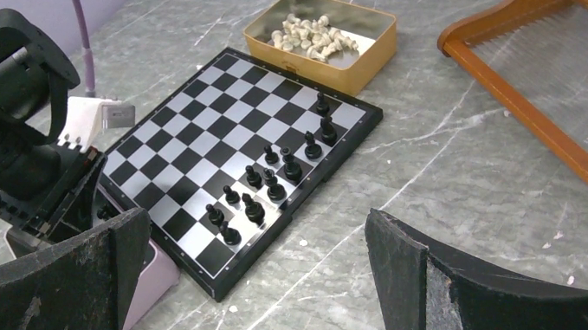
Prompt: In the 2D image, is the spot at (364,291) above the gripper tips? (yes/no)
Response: no

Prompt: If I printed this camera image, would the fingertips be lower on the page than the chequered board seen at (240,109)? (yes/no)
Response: yes

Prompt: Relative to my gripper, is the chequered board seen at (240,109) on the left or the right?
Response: left

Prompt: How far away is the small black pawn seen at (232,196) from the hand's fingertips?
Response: about 268 mm

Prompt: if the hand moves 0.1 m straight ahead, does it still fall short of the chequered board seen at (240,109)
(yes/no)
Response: yes

